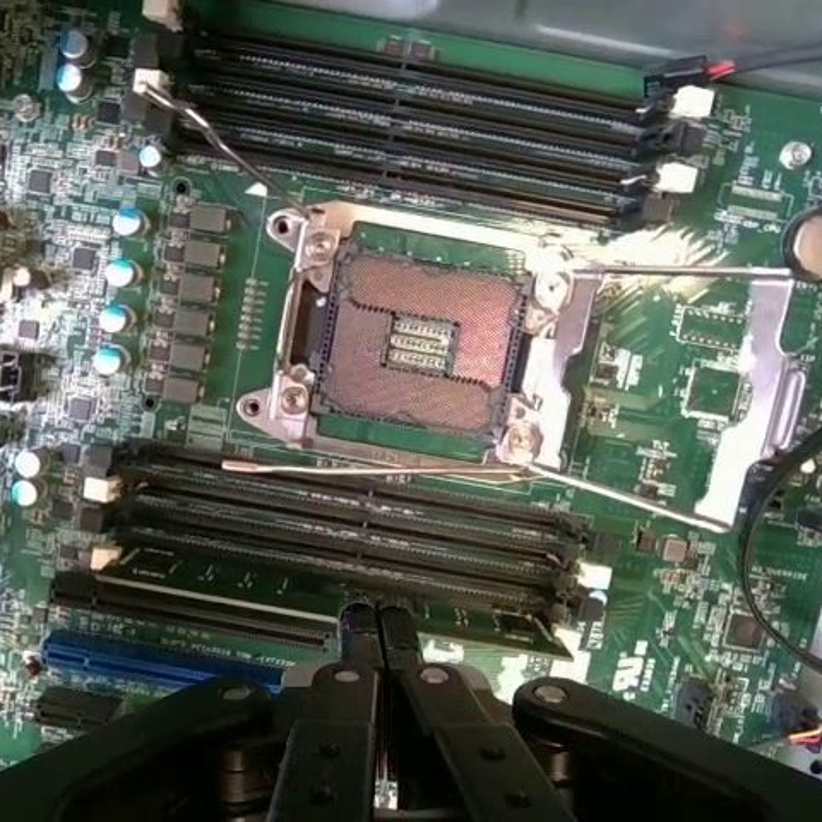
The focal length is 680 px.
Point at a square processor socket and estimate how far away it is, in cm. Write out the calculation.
Location: (420, 351)
Edge pixels: (328, 322), (520, 348)
Apparent size = sqrt((520 - 328)^2 + (348 - 322)^2) = 194 px
Real size ≈ 5.8 cm
Depth = focal length * real size / apparent size = 680 * 5.8 / 194 = 20.3 cm
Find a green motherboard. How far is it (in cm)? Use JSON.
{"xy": [656, 372], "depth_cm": 20.5}
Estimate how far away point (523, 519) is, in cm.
20.7
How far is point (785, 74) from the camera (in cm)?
18.4
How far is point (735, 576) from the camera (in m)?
0.210
